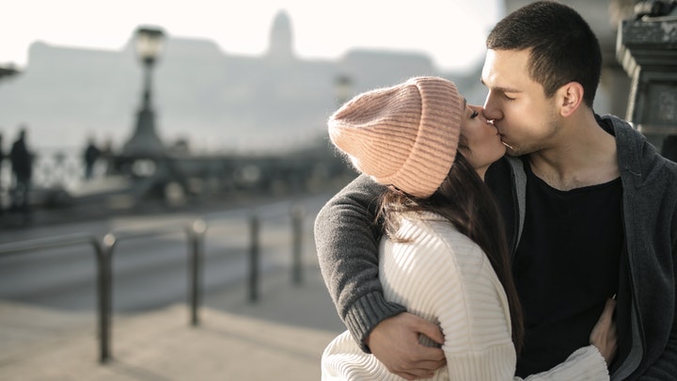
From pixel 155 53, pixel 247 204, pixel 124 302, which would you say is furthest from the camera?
pixel 247 204

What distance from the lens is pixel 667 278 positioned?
2.05 meters

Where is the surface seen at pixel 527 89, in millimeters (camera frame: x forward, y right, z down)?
(2213, 571, -305)

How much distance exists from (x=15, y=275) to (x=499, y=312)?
8.06 metres

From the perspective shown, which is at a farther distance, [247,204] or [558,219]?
[247,204]

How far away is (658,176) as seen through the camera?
2.12 metres

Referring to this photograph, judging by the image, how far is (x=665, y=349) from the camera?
6.92 feet

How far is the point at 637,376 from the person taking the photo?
2.07 metres

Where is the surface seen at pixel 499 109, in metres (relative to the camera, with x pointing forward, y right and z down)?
(2.25, 0.50, -0.25)

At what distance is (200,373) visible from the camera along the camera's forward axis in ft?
16.3

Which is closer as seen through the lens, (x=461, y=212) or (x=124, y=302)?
(x=461, y=212)

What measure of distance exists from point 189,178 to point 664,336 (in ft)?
59.1

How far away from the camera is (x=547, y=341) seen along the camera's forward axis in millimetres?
2135

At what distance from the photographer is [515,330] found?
191 cm

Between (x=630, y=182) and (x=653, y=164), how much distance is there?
0.11 meters

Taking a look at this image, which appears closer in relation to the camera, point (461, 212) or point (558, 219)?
point (461, 212)

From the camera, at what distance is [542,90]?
87.2 inches

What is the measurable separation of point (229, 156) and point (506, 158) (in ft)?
65.7

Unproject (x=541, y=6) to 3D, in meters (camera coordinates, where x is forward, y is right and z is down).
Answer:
(2.21, 0.61, -0.56)

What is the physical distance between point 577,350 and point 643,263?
30cm

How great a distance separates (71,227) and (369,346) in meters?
12.6

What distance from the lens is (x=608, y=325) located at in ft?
6.95

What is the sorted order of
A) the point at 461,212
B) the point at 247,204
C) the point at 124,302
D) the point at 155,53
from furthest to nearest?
1. the point at 247,204
2. the point at 155,53
3. the point at 124,302
4. the point at 461,212
